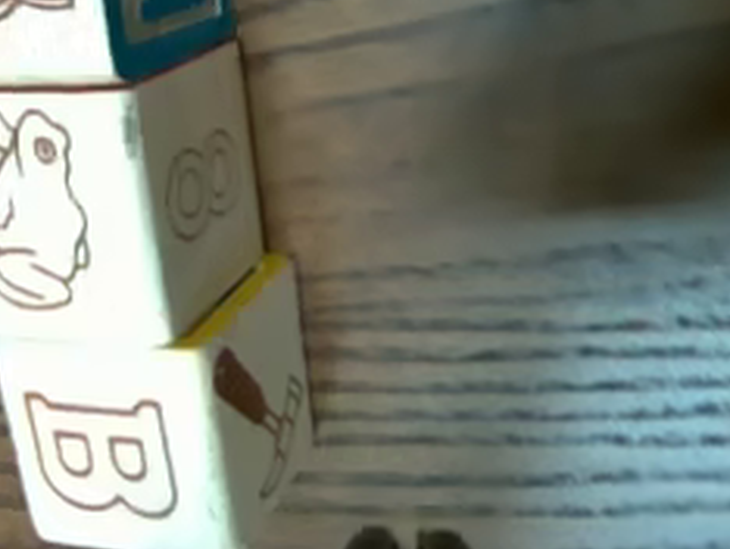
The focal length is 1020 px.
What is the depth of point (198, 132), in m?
0.121
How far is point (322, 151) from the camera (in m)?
0.135
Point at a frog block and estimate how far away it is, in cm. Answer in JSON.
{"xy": [88, 185], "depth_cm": 11.1}
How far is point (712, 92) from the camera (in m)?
0.119
